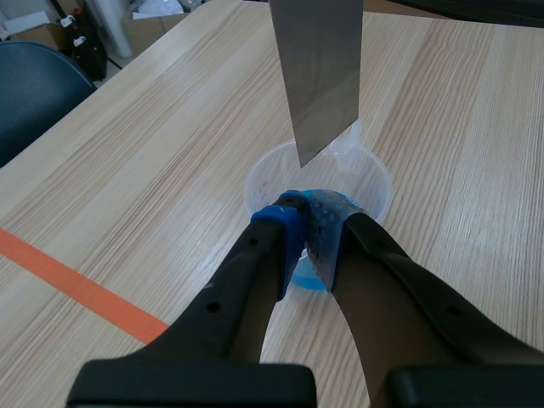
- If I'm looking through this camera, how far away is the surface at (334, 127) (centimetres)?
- 17.4 centimetres
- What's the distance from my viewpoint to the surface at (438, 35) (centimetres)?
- 46.5 centimetres
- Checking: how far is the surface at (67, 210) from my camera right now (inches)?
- 13.8 inches
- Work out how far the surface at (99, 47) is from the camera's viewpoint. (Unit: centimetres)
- 190.4 centimetres
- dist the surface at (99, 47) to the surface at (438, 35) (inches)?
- 79.5 inches
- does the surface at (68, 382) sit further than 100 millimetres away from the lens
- Yes
